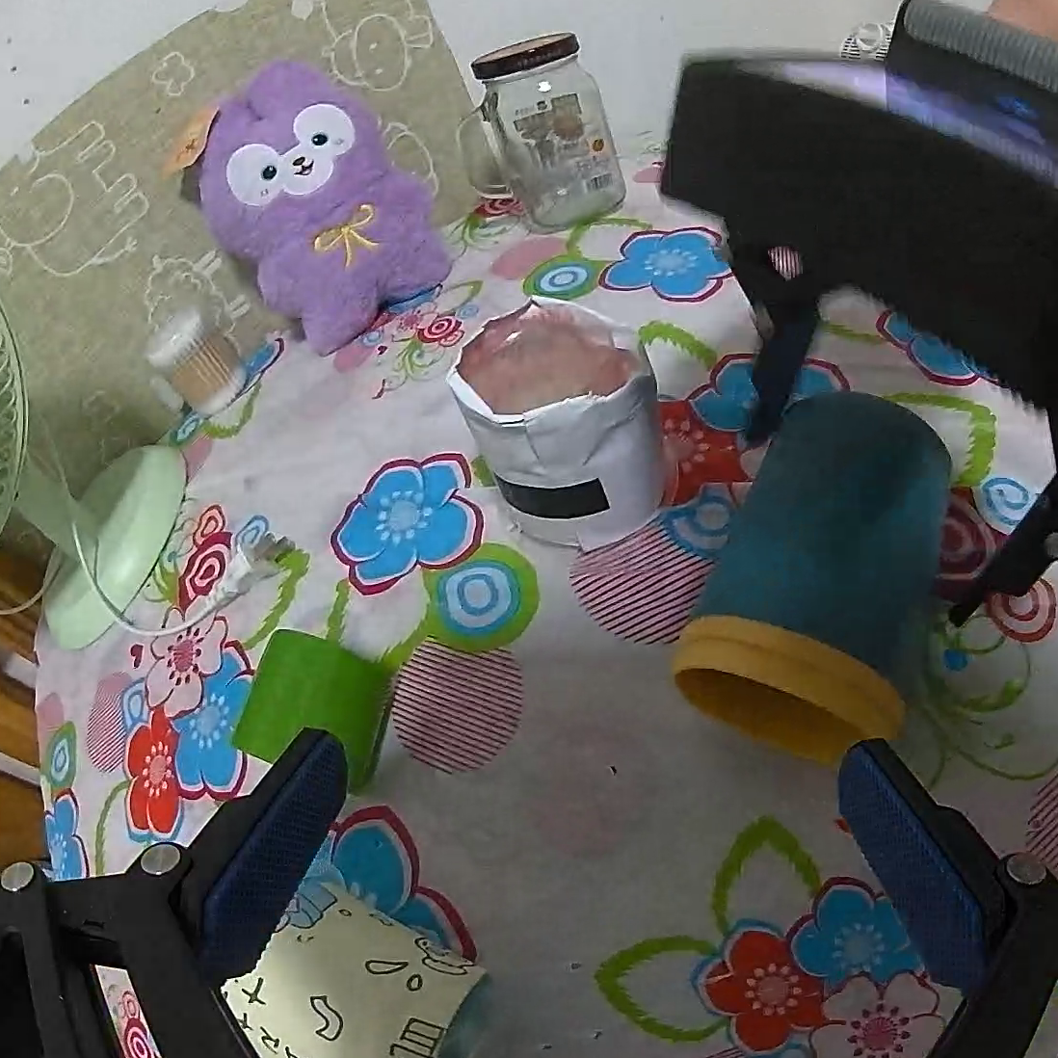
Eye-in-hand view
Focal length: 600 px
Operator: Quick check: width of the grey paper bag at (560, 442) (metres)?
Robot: Looks like 0.062m.
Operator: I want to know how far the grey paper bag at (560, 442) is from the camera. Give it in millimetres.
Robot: Close to 180mm.
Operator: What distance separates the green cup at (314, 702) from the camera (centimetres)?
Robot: 17.8cm or so.
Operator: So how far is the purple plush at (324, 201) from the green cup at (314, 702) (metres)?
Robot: 0.314m or so.
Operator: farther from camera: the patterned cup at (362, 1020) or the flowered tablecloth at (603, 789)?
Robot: The flowered tablecloth lies farther out.
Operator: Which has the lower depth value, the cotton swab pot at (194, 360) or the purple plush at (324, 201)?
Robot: The purple plush, it seems.
